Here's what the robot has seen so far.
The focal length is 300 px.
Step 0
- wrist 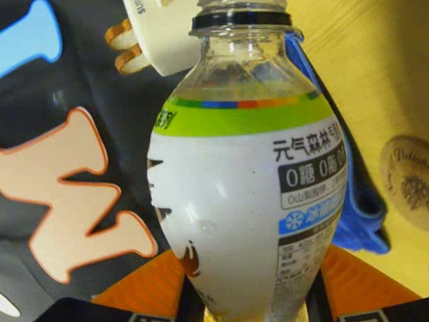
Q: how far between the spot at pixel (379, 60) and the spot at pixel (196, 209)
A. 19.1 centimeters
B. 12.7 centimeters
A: A
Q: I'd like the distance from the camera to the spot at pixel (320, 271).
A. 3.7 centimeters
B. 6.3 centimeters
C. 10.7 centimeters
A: C
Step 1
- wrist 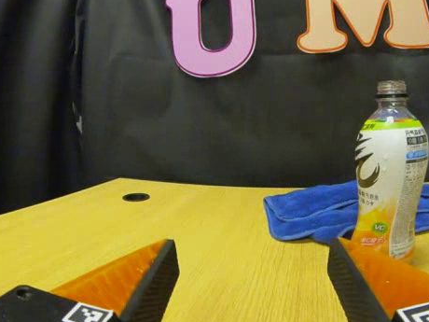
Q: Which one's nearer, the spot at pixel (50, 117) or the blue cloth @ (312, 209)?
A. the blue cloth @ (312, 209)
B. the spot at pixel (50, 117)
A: A
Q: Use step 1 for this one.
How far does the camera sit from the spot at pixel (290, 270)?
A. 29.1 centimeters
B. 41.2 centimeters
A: A
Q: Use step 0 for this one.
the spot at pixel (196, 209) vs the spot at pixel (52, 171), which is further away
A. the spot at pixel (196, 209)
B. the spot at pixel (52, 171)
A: B
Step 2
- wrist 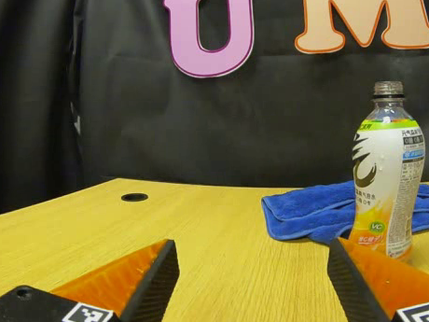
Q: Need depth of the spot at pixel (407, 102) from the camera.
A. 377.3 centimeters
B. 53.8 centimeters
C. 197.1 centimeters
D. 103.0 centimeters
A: B
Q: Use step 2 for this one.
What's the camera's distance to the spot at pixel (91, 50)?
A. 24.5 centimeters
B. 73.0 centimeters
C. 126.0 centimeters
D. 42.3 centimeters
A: B
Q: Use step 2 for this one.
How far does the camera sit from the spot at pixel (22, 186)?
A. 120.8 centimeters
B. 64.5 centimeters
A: B
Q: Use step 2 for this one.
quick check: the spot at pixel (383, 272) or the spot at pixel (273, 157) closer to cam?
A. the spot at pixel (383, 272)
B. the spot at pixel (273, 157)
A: A
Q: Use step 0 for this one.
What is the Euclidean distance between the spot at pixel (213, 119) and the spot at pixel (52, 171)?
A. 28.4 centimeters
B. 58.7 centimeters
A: B
